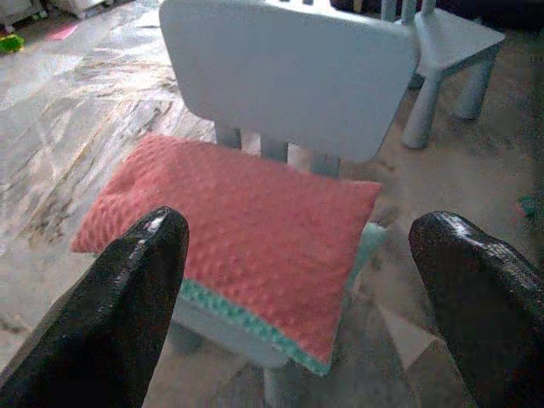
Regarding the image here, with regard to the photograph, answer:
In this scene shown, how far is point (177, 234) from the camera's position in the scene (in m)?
0.094

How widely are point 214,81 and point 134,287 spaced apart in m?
0.498

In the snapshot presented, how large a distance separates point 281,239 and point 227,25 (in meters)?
0.289

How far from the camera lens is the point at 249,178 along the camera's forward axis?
1.603ft

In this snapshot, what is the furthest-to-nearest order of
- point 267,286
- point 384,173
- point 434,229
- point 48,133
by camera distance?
point 48,133
point 384,173
point 267,286
point 434,229

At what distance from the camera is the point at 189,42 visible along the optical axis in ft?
1.632

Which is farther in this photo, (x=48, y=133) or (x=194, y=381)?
(x=48, y=133)

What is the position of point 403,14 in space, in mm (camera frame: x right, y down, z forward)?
(420, -600, 1090)

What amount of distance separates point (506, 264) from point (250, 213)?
388 millimetres

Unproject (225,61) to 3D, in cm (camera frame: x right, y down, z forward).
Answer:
(-6.5, -20.0, 48.8)

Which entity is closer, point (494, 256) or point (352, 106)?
point (494, 256)

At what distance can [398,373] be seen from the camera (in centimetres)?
74.0

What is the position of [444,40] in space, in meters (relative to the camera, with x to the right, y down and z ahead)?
(0.514, -0.483, 1.020)

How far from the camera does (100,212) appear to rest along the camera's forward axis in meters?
0.501

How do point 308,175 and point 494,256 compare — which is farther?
point 308,175

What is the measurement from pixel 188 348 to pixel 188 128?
812 mm

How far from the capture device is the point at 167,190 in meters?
0.482

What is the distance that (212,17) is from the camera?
0.456m

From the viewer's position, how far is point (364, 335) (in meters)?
0.796

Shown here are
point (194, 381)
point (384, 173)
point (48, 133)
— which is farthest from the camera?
point (48, 133)

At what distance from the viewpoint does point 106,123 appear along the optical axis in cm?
136.4

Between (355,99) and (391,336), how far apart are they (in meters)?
0.591
